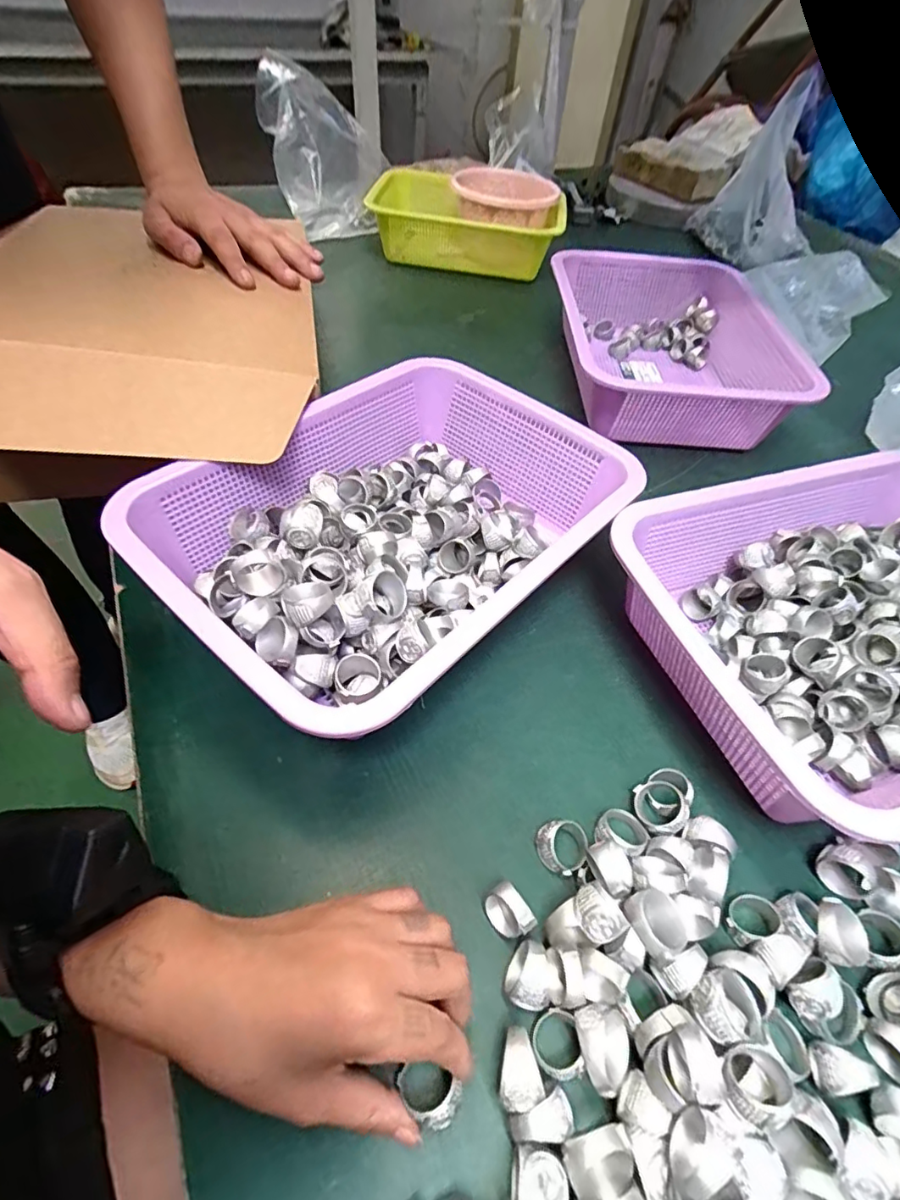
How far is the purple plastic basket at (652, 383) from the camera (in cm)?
60.4
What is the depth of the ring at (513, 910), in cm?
27.0
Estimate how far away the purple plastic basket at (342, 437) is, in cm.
39.1
